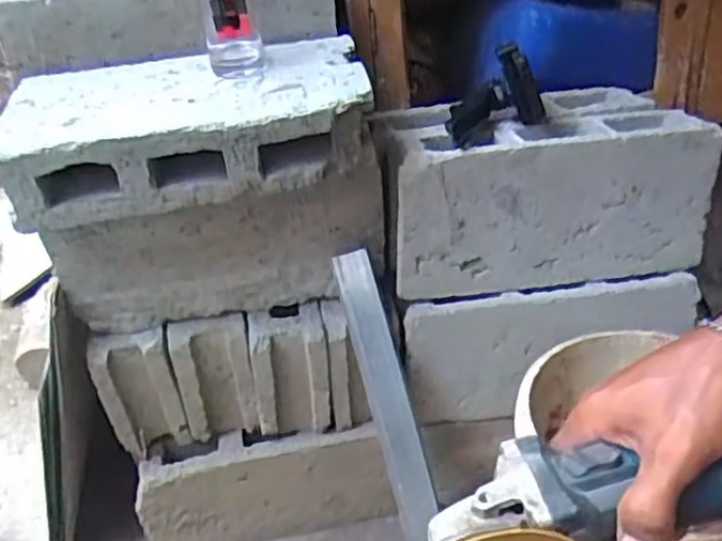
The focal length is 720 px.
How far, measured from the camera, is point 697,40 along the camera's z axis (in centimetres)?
107.5

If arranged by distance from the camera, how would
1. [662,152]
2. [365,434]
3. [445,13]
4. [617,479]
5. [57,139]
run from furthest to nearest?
[445,13]
[365,434]
[662,152]
[57,139]
[617,479]

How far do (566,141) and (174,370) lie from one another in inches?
22.20

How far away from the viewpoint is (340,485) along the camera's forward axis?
1059 millimetres

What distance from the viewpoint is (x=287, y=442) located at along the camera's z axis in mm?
1009

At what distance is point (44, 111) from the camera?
30.67 inches

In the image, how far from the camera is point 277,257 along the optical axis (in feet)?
2.961

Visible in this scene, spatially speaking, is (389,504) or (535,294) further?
(389,504)

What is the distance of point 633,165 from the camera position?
2.840ft

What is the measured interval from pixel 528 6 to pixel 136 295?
0.661 m

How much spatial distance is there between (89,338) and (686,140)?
77.4 centimetres

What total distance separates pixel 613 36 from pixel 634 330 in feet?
1.445

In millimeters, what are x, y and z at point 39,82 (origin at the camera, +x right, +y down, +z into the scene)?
(-368, -215, 832)

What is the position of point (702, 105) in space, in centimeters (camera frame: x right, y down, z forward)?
(52.8, -25.6, 110.8)

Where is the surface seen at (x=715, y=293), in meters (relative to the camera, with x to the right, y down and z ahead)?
(0.764, 0.050, 1.544)

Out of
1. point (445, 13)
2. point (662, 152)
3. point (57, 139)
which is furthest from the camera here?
point (445, 13)

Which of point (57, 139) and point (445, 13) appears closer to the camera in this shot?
point (57, 139)

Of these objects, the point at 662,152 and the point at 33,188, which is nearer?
the point at 33,188

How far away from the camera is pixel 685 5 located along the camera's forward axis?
1.044 metres

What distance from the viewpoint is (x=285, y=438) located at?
1.011 metres

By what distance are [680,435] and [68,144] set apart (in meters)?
0.607

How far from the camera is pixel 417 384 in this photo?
96.4cm

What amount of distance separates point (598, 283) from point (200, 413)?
56.0 cm
